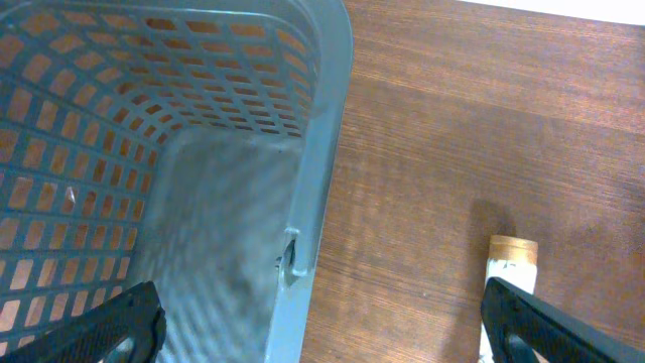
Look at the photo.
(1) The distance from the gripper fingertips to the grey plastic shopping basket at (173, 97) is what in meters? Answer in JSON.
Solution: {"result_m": 0.336}
